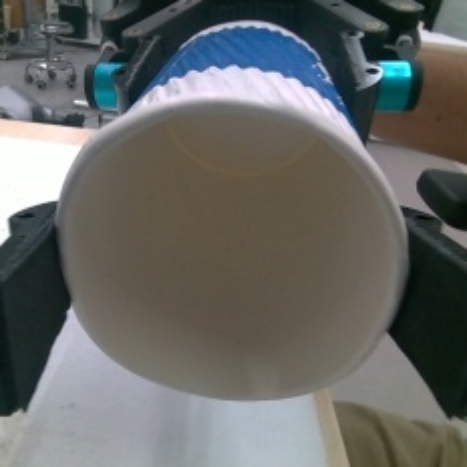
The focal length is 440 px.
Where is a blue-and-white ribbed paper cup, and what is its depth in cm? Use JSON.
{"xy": [230, 228], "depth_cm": 8.7}
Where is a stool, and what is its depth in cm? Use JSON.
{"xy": [47, 65], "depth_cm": 320.0}
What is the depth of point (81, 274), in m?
0.092
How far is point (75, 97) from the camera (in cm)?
297.3
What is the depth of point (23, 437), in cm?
19.1
